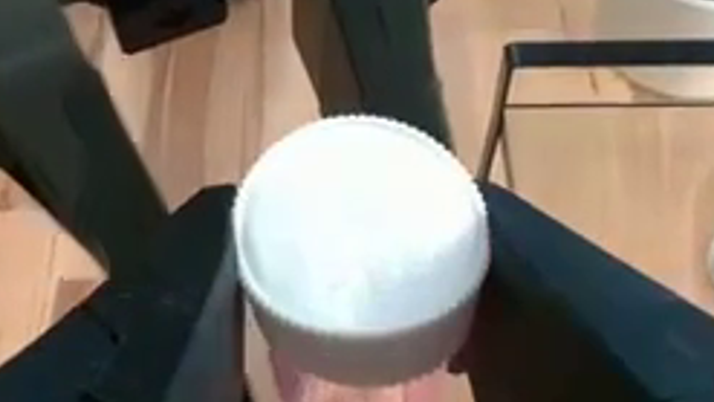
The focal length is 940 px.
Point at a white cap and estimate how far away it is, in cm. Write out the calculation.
Location: (359, 209)
Edges: (347, 116), (378, 383)
Apparent span = sqrt((378 - 347)**2 + (383 - 116)**2) = 269 px
True span ~ 2.7 cm
Distance = focal length * true span / apparent span = 940 * 2.7 / 269 = 9.4 cm
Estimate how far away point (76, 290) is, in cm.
47.4
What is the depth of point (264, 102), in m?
0.55
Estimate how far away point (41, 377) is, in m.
0.06
